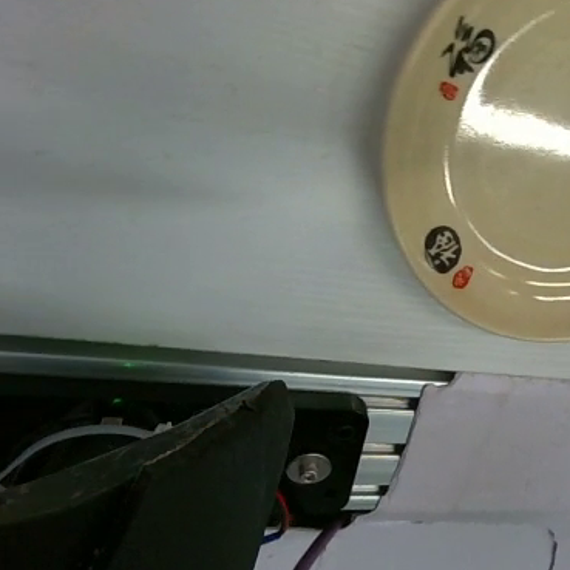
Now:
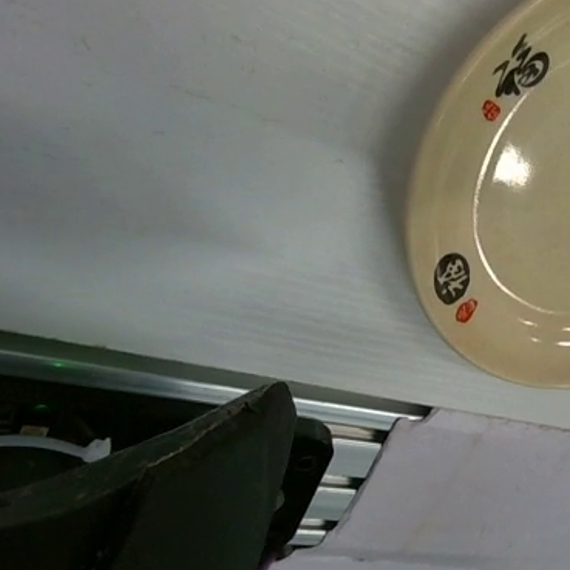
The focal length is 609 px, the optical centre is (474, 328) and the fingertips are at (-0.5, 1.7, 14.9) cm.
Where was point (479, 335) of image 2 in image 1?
[480, 300]
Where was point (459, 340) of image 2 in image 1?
[461, 306]
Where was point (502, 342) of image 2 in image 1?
[504, 303]
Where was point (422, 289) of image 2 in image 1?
[414, 263]
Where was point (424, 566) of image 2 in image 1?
[478, 524]
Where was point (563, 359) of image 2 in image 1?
[567, 313]
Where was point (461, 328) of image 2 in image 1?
[459, 294]
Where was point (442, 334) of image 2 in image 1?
[442, 302]
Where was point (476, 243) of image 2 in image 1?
[461, 214]
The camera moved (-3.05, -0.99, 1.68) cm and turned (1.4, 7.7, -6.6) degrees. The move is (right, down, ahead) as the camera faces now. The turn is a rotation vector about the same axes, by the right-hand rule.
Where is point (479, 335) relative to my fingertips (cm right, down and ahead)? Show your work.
Same point in image 1: (480, 300)
Lens distortion: small
With the camera's turn undone = (480, 300) rotated by (-1.4, -7.7, 6.6) degrees = (400, 311)
Shift in x = 400 - 479 = -79 px
Pixels from centre = 400 - 474 = -74 px
Depth = (focal length * move right - pixels from centre * move ahead) / shift = (609 * (-3.05) - (-74) * 1.68) / (-79) = (-1857.45 - (-124.32)) / (-79) = -1733.13 / (-79) = 21.9 cm
Right of the camera = (x - centre x) * depth / focal length = (479 - 474) * 21.9 / 609 = 0.2 cm
Down from the camera = (y - centre y) * depth / focal length = (335 - 328) * 21.9 / 609 = 0.3 cm
Offset = (right, down, depth) - fingertips = (0.2, 0.3, 21.9) - (-0.5, 1.7, 14.9) = (0.7, -1.4, 7.0) cm
Would the fingertips close on that exact spot? no
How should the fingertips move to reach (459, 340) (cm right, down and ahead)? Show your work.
Same point in image 1: (461, 306)
Lens distortion: small
With the camera's turn undone = (461, 306) rotated by (-1.4, -7.7, 6.6) degrees = (380, 315)
Shift in x = 380 - 459 = -79 px
Pixels from centre = 380 - 474 = -94 px
Depth = (focal length * move right - pixels from centre * move ahead) / shift = (609 * (-3.05) - (-94) * 1.68) / (-79) = (-1857.45 - (-157.92)) / (-79) = -1699.53 / (-79) = 21.5 cm
Right of the camera = (x - centre x) * depth / focal length = (459 - 474) * 21.5 / 609 = -0.5 cm
Down from the camera = (y - centre y) * depth / focal length = (340 - 328) * 21.5 / 609 = 0.4 cm
Offset = (right, down, depth) - fingertips = (-0.5, 0.4, 21.5) - (-0.5, 1.7, 14.9) = (0.0, -1.3, 6.6) cm
Would the fingertips close on that exact spot? no
